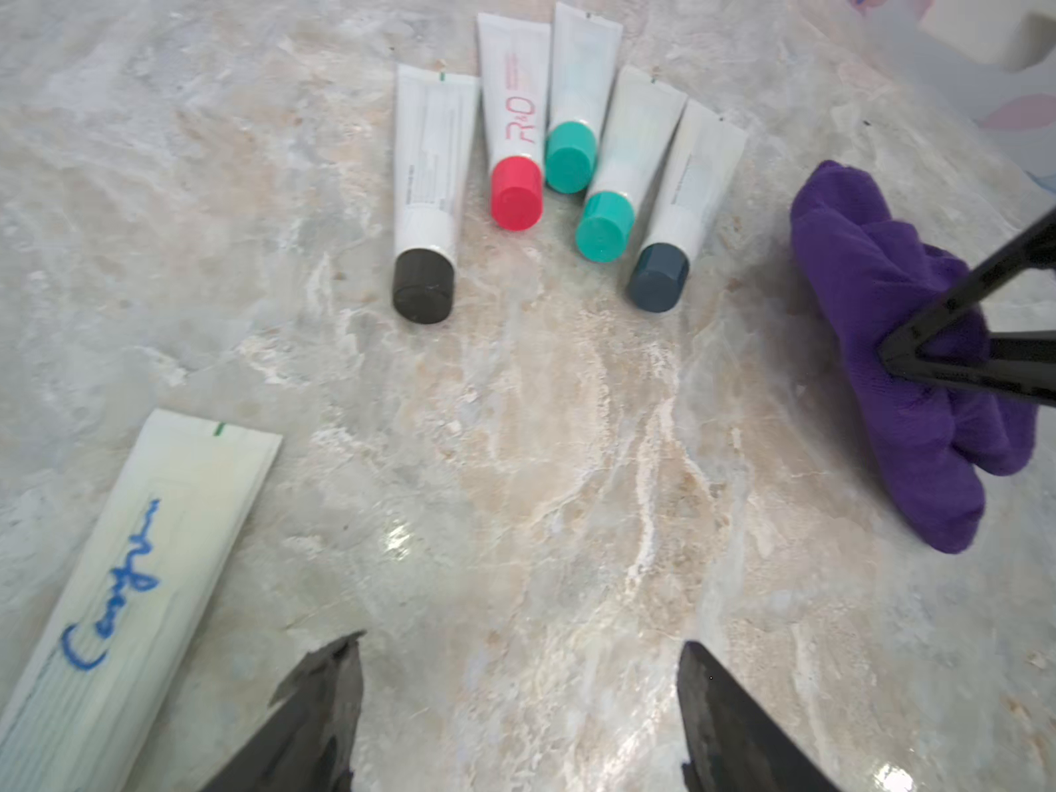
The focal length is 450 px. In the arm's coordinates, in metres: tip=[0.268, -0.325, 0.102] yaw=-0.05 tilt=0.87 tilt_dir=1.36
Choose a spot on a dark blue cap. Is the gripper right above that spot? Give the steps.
Dark blue cap: at (658, 280)
Spot straight below the gripper: (483, 626)
Offset right in the image: about 0.080 m
Offset up in the image: about 0.145 m
Image right, in the arm's axes = (cos(yaw), sin(yaw)) = (cos(-0.05), sin(-0.05)) = (0.999, -0.050)
Image up, in the arm's axes = (-sin(yaw), cos(yaw)) = (0.050, 0.999)
Move = offset right * image right + offset up * image up = 0.080 * (0.999, -0.050) + 0.145 * (0.050, 0.999) = (0.087, 0.141) m
Goal = tip + move = (0.268, -0.325) + (0.087, 0.141) = (0.355, -0.184) m
Length of the move = sqrt(0.087^2 + 0.141^2) = 0.166 m
Lined up (within 0.02 m)? 0.166 >= 0.02, so no
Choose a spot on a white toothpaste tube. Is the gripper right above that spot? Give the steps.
White toothpaste tube: at (435, 112)
Spot straight below the gripper: (483, 626)
Offset right in the image: about -0.035 m
Offset up in the image: about 0.244 m
Image right, in the arm's axes = (cos(yaw), sin(yaw)) = (cos(-0.05), sin(-0.05)) = (0.999, -0.050)
Image up, in the arm's axes = (-sin(yaw), cos(yaw)) = (0.050, 0.999)
Move = offset right * image right + offset up * image up = -0.035 * (0.999, -0.050) + 0.244 * (0.050, 0.999) = (-0.023, 0.246) m
Goal = tip + move = (0.268, -0.325) + (-0.023, 0.246) = (0.245, -0.079) m
Length of the move = sqrt((-0.023)^2 + 0.246^2) = 0.247 m
Lined up (within 0.02 m)? 0.247 >= 0.02, so no
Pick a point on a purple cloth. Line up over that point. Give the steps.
Purple cloth: at (937, 430)
Spot straight below the gripper: (483, 626)
Offset right in the image: about 0.192 m
Offset up in the image: about 0.073 m
Image right, in the arm's axes = (cos(yaw), sin(yaw)) = (cos(-0.05), sin(-0.05)) = (0.999, -0.050)
Image up, in the arm's axes = (-sin(yaw), cos(yaw)) = (0.050, 0.999)
Move = offset right * image right + offset up * image up = 0.192 * (0.999, -0.050) + 0.073 * (0.050, 0.999) = (0.195, 0.063) m
Goal = tip + move = (0.268, -0.325) + (0.195, 0.063) = (0.463, -0.262) m
Length of the move = sqrt(0.195^2 + 0.063^2) = 0.205 m
Already lined up (within 0.02 m)? 0.205 >= 0.02, so no
